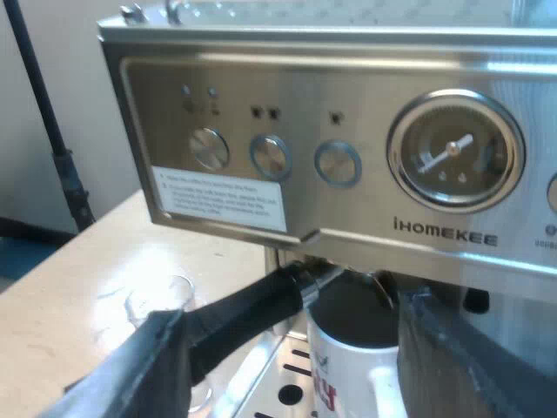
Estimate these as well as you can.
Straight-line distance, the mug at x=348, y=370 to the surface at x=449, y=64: 18.6 centimetres.
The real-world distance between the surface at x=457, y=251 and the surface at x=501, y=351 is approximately 11.8 centimetres.
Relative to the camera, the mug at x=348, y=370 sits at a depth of 30.0 centimetres.
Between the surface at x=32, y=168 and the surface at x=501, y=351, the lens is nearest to the surface at x=501, y=351.
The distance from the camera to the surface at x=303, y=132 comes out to 21.0 centimetres.
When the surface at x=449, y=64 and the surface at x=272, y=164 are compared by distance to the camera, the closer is the surface at x=449, y=64.
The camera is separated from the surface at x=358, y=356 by 29.2 centimetres.
